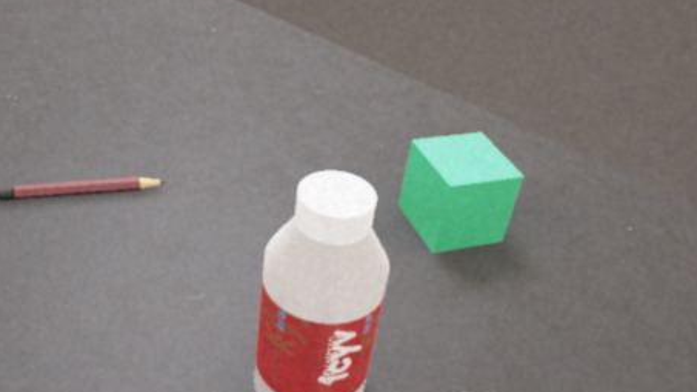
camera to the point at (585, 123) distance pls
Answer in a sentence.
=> Along the camera's viewing axis, the point at (585, 123) is 242.9 centimetres out.
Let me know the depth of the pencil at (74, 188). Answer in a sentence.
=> Along the camera's viewing axis, the pencil at (74, 188) is 43.8 centimetres out.
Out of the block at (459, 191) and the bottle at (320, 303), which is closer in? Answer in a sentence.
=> Between the bottle at (320, 303) and the block at (459, 191), the nearer to the camera turns out to be the bottle.
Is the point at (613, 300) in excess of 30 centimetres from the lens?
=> Yes
